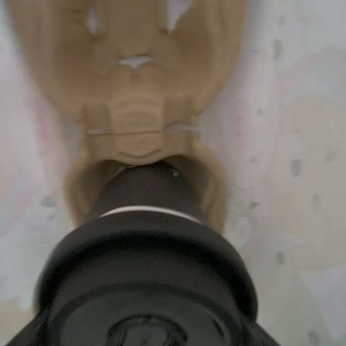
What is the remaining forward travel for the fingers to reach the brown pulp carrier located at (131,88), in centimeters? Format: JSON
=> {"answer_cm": 7.5}
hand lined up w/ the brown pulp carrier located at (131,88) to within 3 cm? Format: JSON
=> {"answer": false}
